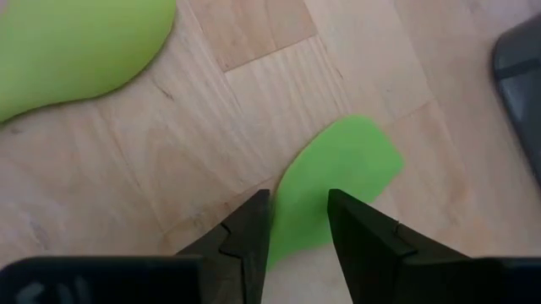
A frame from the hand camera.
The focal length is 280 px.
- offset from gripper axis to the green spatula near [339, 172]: 1.9 centimeters to the right; 0.6 centimeters up
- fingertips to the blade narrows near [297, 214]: 0.9 centimeters
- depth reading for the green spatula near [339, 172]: 12.0 centimeters
